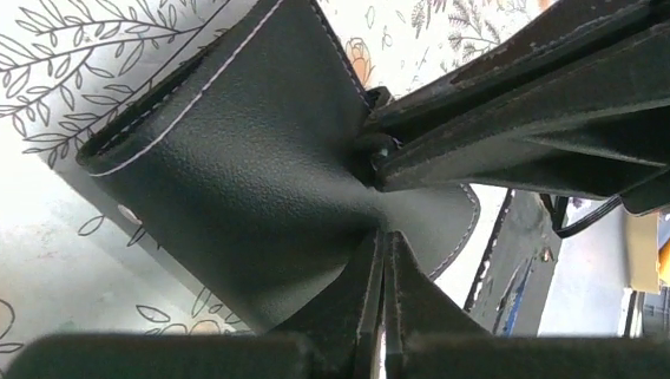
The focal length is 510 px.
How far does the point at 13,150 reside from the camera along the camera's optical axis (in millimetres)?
104

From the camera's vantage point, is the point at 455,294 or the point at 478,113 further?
the point at 455,294

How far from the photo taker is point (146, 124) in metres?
0.10

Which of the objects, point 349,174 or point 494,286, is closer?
point 349,174

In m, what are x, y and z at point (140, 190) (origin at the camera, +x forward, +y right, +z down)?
(0.108, -0.039, 0.000)

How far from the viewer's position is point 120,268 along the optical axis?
4.80 inches

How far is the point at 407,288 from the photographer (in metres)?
0.10

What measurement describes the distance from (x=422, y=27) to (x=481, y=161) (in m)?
0.11

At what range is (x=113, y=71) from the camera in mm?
117

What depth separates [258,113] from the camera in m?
0.12

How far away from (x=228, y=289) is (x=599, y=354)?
0.11m

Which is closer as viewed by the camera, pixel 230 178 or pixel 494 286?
pixel 230 178

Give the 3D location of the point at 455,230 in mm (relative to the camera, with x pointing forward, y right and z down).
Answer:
(184, 45, 15)

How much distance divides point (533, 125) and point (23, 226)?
0.11m

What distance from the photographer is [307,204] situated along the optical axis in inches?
5.30

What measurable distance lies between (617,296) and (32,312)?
0.75m

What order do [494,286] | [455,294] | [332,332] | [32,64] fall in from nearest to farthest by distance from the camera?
[332,332]
[32,64]
[455,294]
[494,286]

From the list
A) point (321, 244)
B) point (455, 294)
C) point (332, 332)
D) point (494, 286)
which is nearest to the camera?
point (332, 332)

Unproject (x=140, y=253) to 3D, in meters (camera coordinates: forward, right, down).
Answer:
(0.126, -0.045, 0.015)

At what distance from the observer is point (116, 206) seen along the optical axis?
0.393 ft

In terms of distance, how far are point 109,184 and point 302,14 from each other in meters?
0.06

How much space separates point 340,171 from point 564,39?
0.07m

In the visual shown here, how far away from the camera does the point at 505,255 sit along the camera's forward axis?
31.3cm
